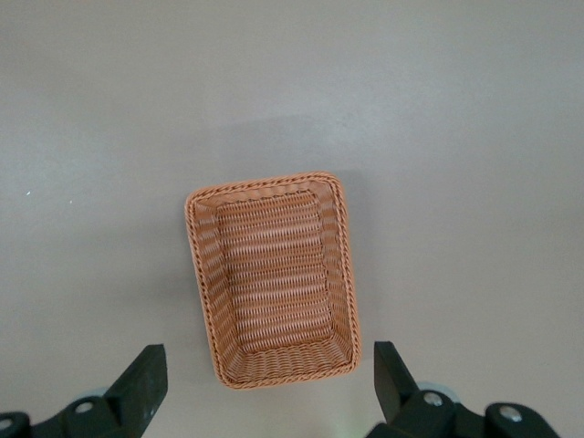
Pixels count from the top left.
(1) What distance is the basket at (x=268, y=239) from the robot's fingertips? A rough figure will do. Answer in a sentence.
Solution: It's 44 centimeters.
